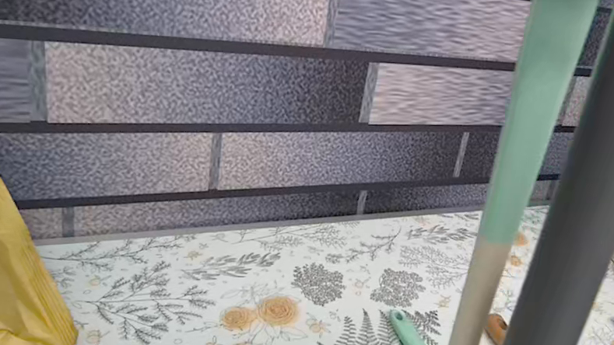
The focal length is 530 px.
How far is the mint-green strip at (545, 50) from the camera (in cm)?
15.1
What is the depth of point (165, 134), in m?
0.581
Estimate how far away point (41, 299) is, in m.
0.435
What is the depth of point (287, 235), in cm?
62.7
